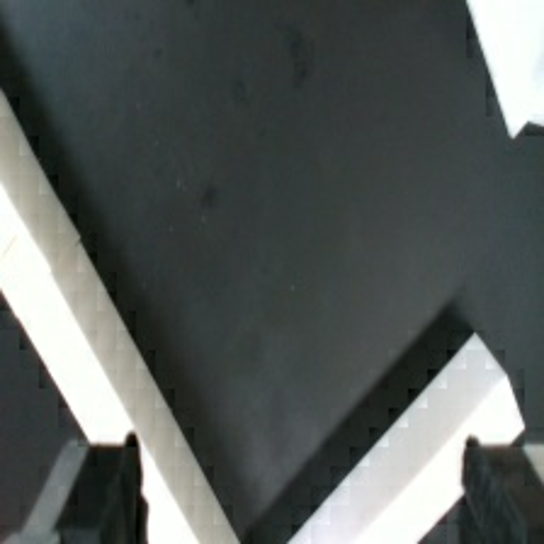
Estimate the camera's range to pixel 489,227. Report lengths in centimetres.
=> It's roughly 20.4 centimetres from the lens.
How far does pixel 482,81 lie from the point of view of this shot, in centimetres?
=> Roughly 19.1 centimetres from the viewpoint.
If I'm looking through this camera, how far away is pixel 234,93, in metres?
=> It's roughly 0.188 metres from the lens.
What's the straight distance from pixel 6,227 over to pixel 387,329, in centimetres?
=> It comes to 18.5 centimetres.
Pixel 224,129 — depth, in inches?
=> 7.5 inches.
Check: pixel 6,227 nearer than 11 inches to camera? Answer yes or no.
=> yes
